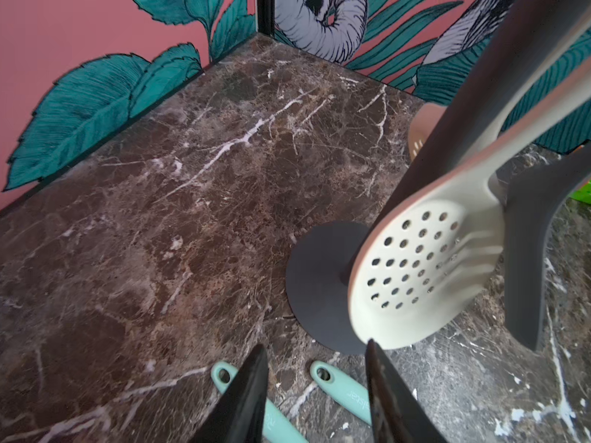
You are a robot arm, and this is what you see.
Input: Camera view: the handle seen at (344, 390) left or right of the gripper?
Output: right
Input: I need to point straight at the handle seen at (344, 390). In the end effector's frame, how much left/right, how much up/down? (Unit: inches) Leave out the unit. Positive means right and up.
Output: 1.0, -5.3
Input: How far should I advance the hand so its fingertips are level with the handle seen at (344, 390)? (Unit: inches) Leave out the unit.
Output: 2.6
